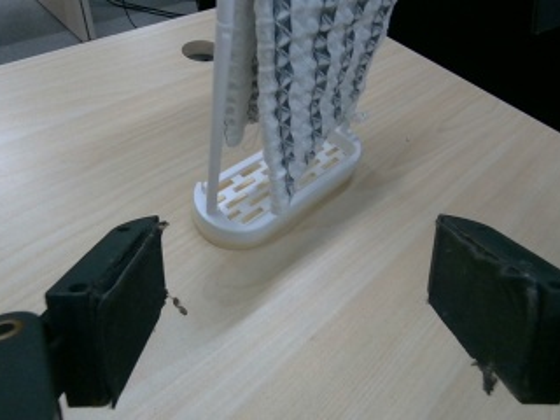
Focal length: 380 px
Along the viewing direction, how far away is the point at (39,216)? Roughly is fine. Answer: 27 cm
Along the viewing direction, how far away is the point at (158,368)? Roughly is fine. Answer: 22 cm
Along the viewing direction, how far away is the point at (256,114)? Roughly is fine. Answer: 23 cm
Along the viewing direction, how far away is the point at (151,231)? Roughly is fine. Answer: 9 cm
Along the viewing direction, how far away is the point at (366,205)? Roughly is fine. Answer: 34 cm
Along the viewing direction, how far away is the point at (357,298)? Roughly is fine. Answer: 28 cm
